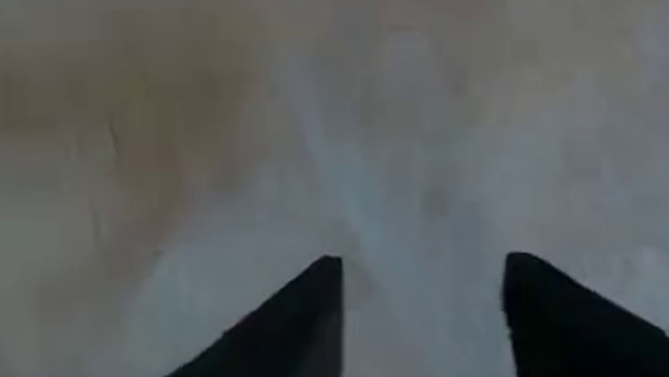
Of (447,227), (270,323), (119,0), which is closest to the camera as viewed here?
(270,323)

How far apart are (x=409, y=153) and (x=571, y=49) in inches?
2.57

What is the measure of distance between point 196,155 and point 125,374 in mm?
67

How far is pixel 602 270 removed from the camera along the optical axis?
0.225 m

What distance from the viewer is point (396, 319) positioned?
0.661 ft

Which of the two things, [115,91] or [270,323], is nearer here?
[270,323]

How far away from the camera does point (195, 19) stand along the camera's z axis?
160 millimetres

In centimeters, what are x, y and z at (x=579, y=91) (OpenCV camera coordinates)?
(8.3, -3.3, 20.1)

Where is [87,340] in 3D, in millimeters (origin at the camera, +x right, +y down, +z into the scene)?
(-69, 42, 174)

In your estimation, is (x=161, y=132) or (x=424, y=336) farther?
(x=424, y=336)

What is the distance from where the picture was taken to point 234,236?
0.179m

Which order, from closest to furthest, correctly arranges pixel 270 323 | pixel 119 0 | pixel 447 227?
pixel 270 323, pixel 119 0, pixel 447 227

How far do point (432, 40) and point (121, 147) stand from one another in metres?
0.093

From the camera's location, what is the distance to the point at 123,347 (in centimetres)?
17.8

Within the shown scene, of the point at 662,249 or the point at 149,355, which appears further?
the point at 662,249

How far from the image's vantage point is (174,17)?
6.23 inches

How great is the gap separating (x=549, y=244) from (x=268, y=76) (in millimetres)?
116

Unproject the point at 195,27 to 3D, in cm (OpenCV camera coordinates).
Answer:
(-3.6, -4.2, 16.0)

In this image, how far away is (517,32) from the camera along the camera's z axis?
18.8 cm

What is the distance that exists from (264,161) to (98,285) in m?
0.057

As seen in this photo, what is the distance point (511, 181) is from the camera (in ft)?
0.664

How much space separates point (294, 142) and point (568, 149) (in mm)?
96

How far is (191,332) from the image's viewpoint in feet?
0.600
